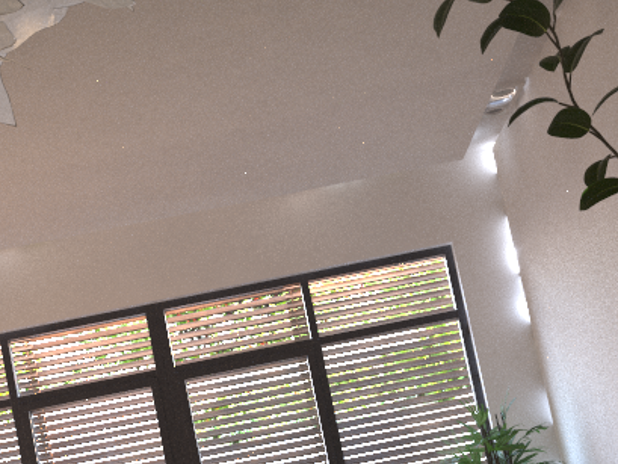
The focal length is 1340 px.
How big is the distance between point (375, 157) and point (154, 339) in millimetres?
2169

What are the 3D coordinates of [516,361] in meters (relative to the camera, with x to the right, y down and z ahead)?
(1.53, 0.96, 9.83)

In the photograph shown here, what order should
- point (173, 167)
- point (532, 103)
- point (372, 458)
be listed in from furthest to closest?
point (372, 458) > point (173, 167) > point (532, 103)

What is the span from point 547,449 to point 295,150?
2.96 metres

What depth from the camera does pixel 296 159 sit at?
29.2 feet

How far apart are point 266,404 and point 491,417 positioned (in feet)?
5.47

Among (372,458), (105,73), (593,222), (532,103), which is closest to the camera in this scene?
(532,103)

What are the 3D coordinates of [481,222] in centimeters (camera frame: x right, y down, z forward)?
(128, -6, 1006)

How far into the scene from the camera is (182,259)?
393 inches

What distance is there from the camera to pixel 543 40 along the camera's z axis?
7997 mm

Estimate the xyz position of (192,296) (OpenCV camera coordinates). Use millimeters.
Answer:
(-871, 488, 10012)

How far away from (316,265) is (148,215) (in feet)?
4.34

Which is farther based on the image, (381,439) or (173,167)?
(381,439)

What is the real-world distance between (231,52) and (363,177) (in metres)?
3.07

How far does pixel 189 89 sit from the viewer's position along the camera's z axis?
283 inches

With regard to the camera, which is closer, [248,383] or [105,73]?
[105,73]

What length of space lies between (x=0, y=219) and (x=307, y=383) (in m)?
2.59

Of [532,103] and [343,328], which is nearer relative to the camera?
[532,103]

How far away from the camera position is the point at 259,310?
10.1 metres

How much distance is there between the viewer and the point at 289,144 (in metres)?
8.54

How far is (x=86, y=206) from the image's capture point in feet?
29.4

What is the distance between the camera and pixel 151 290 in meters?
9.92

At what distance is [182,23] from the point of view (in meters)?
6.31
